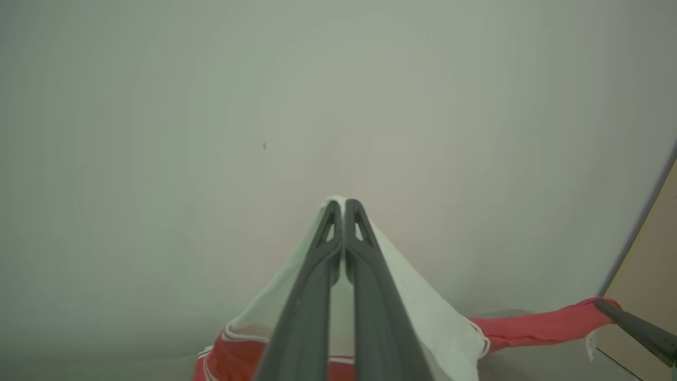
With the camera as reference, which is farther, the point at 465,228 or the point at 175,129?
the point at 465,228

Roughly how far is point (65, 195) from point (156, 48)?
0.22 metres

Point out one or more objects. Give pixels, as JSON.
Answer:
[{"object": "garment", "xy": [412, 312]}]

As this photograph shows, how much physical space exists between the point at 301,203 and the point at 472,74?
0.41 metres

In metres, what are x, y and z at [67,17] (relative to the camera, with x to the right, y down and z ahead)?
(-0.309, -0.210, 0.270)

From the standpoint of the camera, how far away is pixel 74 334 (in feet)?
1.18

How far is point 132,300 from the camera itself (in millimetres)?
378

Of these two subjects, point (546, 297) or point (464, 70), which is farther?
point (546, 297)

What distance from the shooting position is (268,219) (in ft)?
1.39

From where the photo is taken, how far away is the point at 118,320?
37.8 cm

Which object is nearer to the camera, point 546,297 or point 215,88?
point 215,88

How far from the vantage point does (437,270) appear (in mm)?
612

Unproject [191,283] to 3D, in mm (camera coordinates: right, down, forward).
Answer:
(-234, 130, 404)

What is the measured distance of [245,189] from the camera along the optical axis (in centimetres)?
39.5

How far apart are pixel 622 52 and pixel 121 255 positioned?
1.22 metres

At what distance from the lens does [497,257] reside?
69.2cm

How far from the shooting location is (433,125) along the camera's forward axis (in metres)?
0.49

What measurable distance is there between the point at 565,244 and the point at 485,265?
1.205 feet
